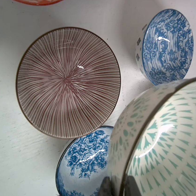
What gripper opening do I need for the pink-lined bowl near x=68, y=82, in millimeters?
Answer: 113 mm
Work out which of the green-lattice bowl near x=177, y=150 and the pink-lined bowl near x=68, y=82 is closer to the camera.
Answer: the green-lattice bowl
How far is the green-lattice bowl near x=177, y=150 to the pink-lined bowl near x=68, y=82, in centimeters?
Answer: 15.5 cm
